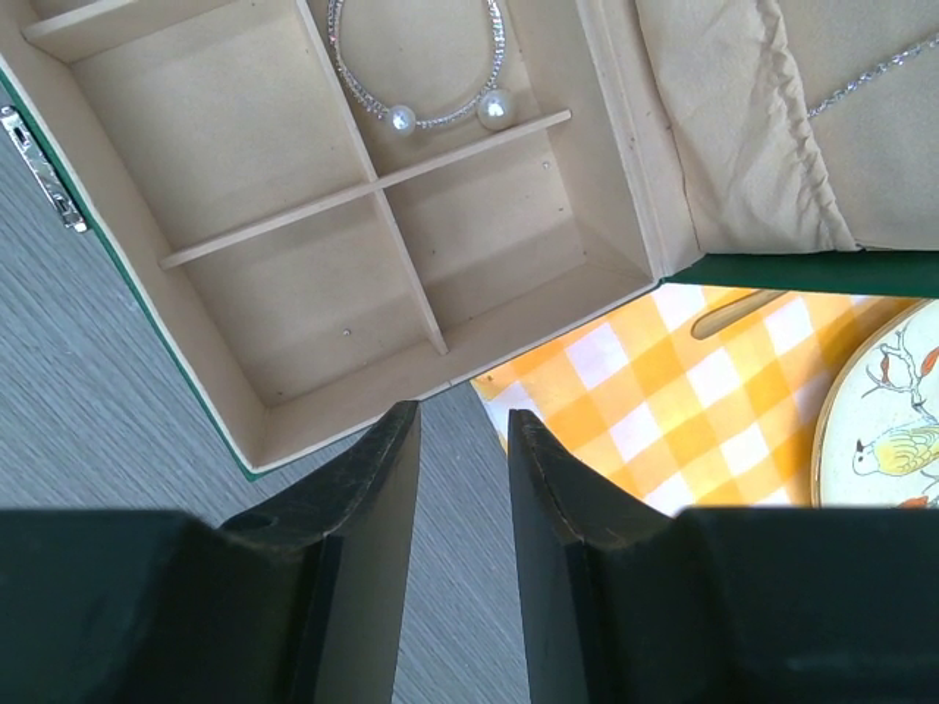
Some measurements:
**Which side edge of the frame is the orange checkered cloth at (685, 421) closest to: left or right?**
Right.

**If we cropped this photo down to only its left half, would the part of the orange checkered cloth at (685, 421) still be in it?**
No.

